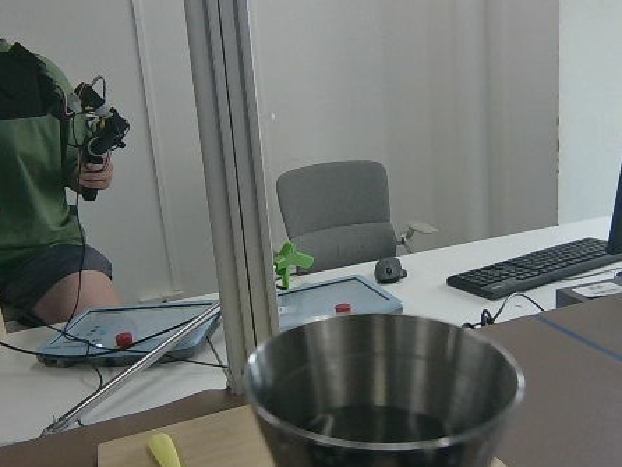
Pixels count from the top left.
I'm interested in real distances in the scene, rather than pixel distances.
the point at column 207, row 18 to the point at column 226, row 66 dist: 5.0 cm
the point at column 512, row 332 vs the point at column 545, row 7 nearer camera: the point at column 512, row 332
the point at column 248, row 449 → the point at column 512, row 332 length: 41.5 cm
